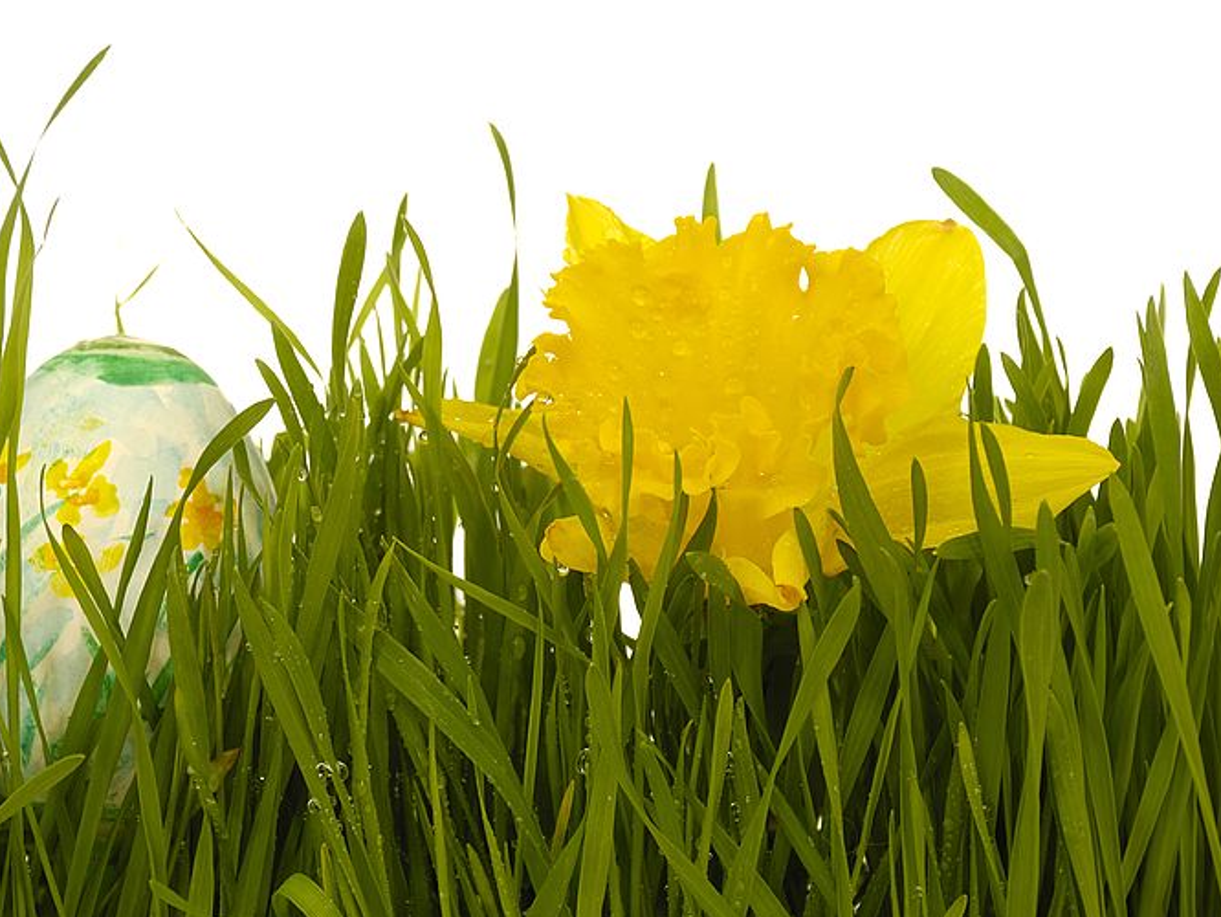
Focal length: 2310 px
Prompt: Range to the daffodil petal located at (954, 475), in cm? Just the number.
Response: 28.9

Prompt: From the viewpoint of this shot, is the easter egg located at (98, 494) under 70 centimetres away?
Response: yes

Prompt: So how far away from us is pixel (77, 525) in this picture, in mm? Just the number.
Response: 305

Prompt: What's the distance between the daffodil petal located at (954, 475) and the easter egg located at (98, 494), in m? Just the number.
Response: 0.111

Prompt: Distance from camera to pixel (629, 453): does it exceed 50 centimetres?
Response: no

